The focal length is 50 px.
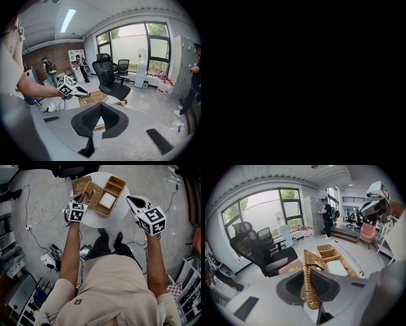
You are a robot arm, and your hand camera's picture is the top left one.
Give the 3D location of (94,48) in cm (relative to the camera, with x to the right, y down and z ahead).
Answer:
(-42.5, -185.8, 259.9)

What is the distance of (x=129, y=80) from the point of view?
1.94m

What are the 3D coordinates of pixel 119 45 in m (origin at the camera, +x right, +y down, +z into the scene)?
(0.874, -1.594, 1.974)

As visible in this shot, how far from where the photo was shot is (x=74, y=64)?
2819mm

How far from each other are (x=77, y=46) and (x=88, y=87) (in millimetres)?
3005

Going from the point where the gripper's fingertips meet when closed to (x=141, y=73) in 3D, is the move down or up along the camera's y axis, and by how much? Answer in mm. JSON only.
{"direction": "up", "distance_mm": 226}

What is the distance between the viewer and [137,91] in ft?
4.58

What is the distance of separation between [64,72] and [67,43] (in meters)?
1.90

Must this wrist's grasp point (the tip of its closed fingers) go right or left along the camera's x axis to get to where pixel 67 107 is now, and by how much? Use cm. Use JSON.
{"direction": "left", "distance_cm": 104.9}

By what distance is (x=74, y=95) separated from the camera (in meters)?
0.26

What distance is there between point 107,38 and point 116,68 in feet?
5.95

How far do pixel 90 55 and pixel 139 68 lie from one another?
3.03 m

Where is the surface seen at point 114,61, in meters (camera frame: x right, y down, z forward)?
(0.712, -0.952, 2.497)

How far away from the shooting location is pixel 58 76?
77.14 inches

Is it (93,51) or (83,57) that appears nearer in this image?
(93,51)

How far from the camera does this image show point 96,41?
2.57 metres

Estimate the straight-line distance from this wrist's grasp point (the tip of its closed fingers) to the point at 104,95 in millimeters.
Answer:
408

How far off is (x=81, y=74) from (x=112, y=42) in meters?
2.50

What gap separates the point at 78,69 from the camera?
259.5cm

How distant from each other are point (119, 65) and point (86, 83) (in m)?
1.86

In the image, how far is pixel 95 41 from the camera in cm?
249.2

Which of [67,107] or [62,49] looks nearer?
[67,107]

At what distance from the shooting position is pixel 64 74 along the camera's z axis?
218.9 cm

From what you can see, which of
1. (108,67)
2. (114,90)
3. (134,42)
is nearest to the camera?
(114,90)

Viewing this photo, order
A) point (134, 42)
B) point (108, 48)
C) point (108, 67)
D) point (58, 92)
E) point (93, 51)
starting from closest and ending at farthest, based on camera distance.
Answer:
point (58, 92) < point (108, 67) < point (134, 42) < point (108, 48) < point (93, 51)

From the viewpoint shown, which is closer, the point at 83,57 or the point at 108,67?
the point at 108,67

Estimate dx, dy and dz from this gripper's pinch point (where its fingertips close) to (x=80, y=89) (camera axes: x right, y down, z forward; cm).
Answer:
(-14.9, 2.6, 22.7)
